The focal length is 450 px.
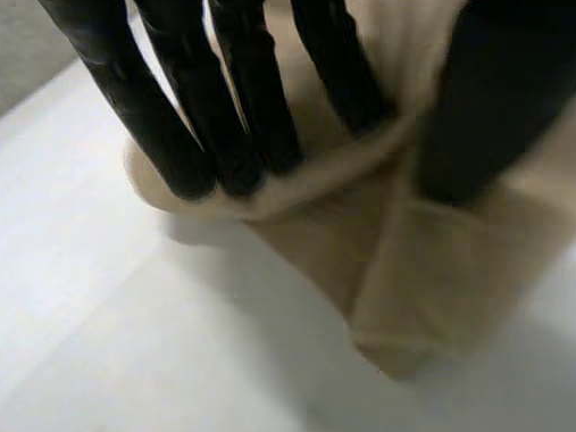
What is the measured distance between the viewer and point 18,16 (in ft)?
1.938

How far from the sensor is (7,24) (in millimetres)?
585

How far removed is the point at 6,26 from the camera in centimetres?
58.5

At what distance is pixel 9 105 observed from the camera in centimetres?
60.7

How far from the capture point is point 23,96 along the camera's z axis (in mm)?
615

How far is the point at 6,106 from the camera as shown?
60.6 cm
